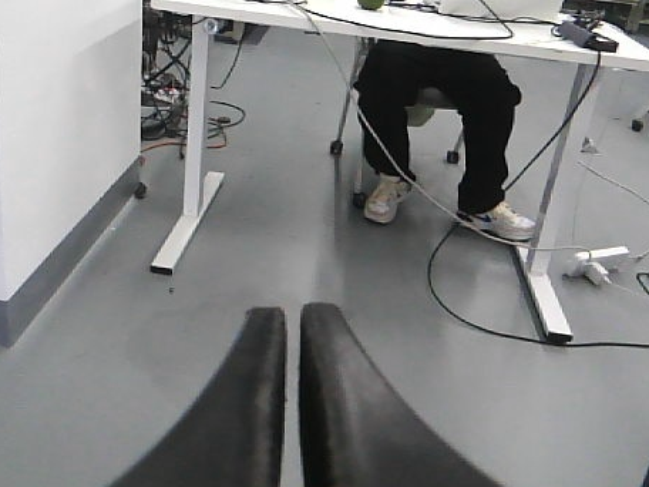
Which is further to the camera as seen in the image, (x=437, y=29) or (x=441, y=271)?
(x=441, y=271)

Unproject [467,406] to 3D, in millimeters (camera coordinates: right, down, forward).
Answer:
(321, 365, 1652)

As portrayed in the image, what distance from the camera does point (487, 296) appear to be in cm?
202.4

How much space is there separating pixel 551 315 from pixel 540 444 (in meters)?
0.425

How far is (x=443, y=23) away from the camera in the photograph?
175.1 centimetres

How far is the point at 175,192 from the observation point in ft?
7.683

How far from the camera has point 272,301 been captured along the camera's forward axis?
1858 mm

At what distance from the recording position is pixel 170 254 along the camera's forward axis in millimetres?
1956

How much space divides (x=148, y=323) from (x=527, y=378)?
0.908 metres

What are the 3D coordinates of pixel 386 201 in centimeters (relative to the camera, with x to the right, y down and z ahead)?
(20.5, -13.9, 233.6)

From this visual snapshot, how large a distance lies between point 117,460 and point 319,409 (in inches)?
53.54

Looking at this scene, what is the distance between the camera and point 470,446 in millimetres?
1555

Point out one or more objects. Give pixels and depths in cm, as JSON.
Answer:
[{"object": "white desk", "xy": [403, 13], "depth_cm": 180.9}, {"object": "seated person", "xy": [446, 77], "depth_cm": 211.3}]

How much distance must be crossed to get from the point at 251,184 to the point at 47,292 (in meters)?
0.920

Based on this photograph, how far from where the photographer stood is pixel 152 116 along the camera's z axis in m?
2.731

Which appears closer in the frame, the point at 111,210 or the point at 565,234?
the point at 111,210

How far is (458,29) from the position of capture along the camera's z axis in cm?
169.8

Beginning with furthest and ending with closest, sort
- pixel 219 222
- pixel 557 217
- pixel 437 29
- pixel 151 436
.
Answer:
pixel 219 222 > pixel 557 217 > pixel 437 29 > pixel 151 436
